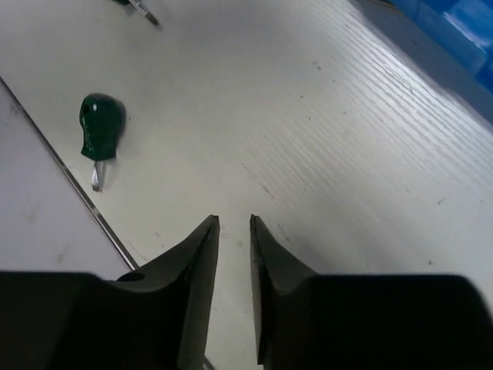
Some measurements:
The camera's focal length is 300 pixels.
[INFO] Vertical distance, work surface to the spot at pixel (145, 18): 0.0 centimetres
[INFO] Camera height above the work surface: 22.2 centimetres
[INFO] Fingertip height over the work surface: 9.1 centimetres
